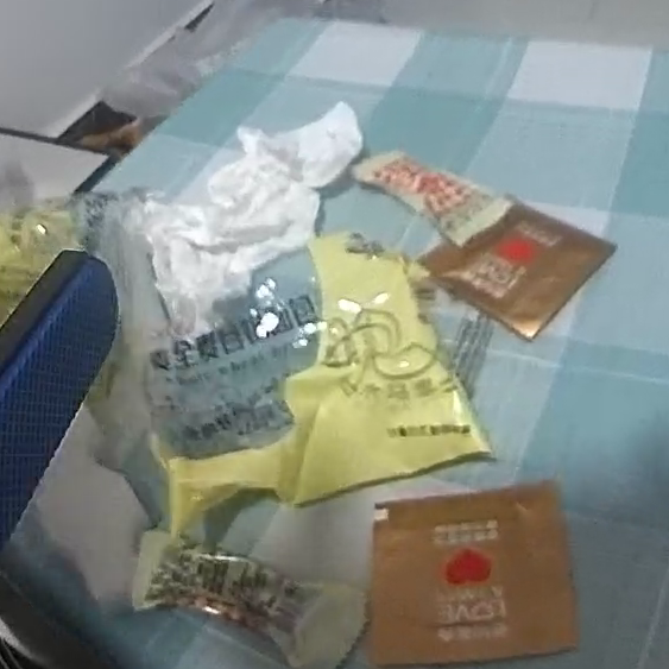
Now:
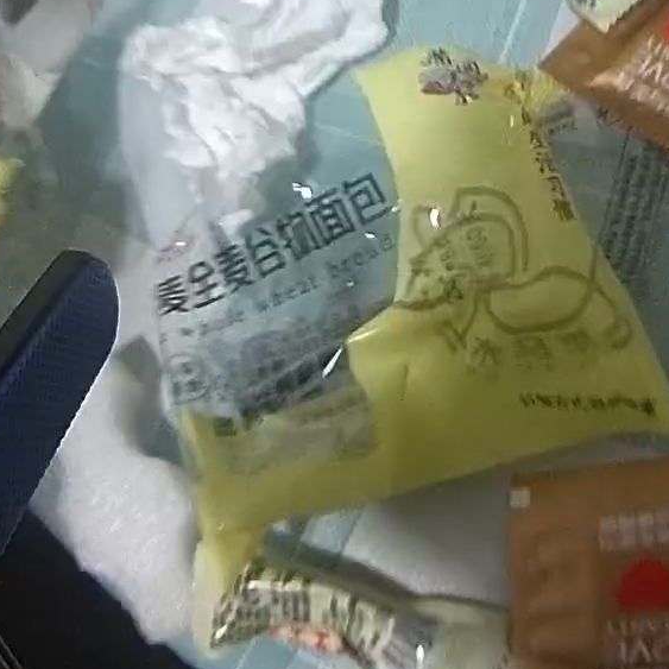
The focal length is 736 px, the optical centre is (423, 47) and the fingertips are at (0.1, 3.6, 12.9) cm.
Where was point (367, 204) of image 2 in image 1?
[303, 314]
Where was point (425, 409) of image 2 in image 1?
[326, 435]
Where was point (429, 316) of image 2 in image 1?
[336, 373]
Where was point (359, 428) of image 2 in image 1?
[278, 446]
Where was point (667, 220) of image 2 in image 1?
[488, 357]
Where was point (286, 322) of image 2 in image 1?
[238, 381]
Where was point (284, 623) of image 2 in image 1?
[202, 593]
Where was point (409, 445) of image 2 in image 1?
[313, 454]
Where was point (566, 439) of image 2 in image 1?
[414, 463]
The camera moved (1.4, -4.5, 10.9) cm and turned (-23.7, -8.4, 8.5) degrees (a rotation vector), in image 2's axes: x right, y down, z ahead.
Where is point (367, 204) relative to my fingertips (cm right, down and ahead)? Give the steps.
In image 1: (303, 314)
Lens distortion: too large to triangulate
Depth ~ 16.1 cm
Right of the camera = (x - centre x) * depth / focal length = (367 - 423) * 16.1 / 736 = -1.2 cm
Down from the camera = (y - centre y) * depth / focal length = (204 - 47) * 16.1 / 736 = 3.4 cm
From the fingertips = (right, down, depth) - fingertips = (-1.2, 3.4, 16.1) - (0.1, 3.6, 12.9) = (-1.3, -0.2, 3.2) cm
Between the fingers? no
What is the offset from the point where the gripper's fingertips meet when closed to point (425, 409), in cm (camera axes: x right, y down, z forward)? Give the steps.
In image 1: (326, 435)
Lens distortion: too large to triangulate
Depth ~ 13.6 cm
Right of the camera ~ 0.1 cm
Down from the camera ~ 7.3 cm
From the fingertips = (right, down, depth) - fingertips = (0.1, 7.3, 13.6) - (0.1, 3.6, 12.9) = (0.0, 3.7, 0.7) cm
Between the fingers? no
